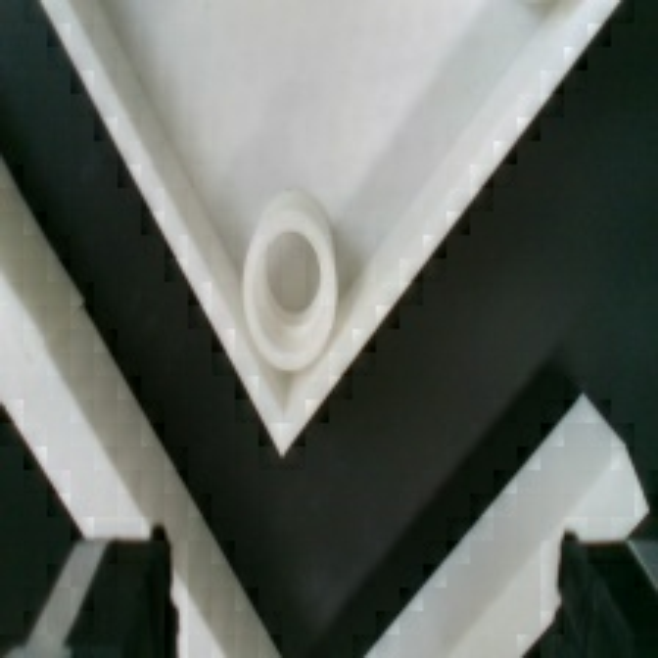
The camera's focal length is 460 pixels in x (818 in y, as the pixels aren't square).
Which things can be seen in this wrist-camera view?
A white panel with a raised rim and a hollow round ring in its corner, white bars on either side, and dark gripper fingers.
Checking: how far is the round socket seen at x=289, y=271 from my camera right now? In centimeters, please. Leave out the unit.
18.4
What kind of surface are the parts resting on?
They are on a plain, dark, nearly black surface.
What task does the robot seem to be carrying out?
Possibly assembling white parts
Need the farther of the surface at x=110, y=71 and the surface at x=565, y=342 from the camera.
surface at x=565, y=342
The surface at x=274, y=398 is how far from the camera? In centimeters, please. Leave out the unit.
16.3
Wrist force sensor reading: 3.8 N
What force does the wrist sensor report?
3.8 N
